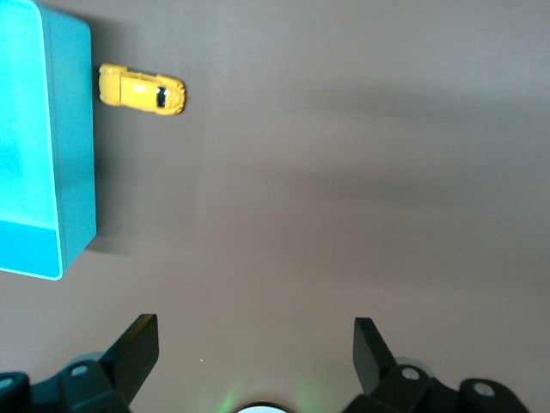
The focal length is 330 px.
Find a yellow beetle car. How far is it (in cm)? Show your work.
Pixel: (159, 94)
Opposite edges: (99, 82), (185, 98)
Apparent span = sqrt((185 - 99)^2 + (98 - 82)^2) = 87 px
True span: about 10.5 cm
Distance from the camera = focal length * true span / apparent span = 330 * 10.5 / 87 = 39.8 cm
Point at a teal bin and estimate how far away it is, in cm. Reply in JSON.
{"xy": [35, 245], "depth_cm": 47.8}
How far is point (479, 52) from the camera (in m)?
0.393
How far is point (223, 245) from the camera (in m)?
0.512
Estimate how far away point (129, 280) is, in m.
0.548
